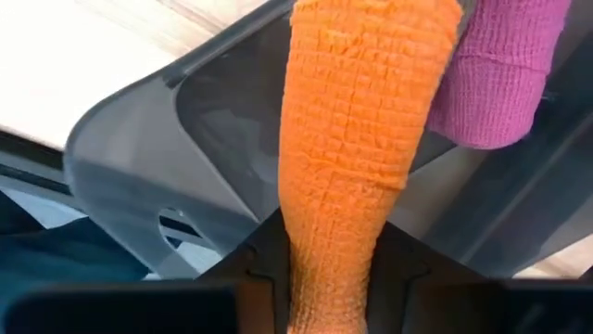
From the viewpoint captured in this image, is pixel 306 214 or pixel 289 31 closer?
pixel 306 214

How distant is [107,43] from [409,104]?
0.463ft

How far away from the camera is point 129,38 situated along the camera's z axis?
0.14 metres

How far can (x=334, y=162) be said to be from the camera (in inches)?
2.66

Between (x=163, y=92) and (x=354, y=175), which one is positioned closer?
(x=354, y=175)

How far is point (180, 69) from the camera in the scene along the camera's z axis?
0.15 meters

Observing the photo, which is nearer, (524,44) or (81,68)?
(524,44)

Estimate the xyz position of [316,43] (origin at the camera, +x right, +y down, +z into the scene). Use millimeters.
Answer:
(4, -25, 62)

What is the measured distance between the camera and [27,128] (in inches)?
5.86

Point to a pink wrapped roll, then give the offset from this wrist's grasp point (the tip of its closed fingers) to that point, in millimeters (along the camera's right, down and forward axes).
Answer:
(505,69), offset (76, -58, 13)

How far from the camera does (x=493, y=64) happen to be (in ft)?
0.40

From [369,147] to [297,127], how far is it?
1.7 cm

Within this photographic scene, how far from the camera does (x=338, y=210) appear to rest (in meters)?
0.07

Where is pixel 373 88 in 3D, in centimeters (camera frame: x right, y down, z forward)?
(1.6, -1.6, 6.2)

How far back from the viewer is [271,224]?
8.5cm

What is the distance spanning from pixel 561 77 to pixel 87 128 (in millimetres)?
271

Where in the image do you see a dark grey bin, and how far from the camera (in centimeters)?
[185,139], 16.5 centimeters

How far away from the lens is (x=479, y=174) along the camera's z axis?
206 millimetres

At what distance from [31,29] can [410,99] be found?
0.534 feet
